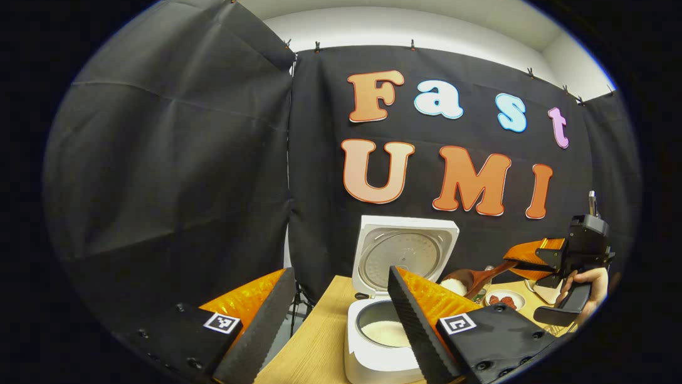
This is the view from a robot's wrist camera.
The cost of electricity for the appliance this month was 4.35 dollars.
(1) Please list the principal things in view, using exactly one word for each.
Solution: Letters, curtain, cooker, table, grippers, hand
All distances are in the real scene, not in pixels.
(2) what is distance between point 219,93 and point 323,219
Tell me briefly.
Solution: The Euclidean distance from point 219,93 to point 323,219 measures 801 millimeters.
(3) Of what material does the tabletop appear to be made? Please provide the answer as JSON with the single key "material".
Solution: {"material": "wood"}
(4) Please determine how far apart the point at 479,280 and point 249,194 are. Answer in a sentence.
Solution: The real-world distance between the point at 479,280 and point 249,194 is approximately 780 millimeters.
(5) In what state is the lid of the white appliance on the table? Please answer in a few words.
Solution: Open and raised
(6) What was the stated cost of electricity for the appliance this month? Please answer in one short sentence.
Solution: The stated cost was 4.35 dollars.
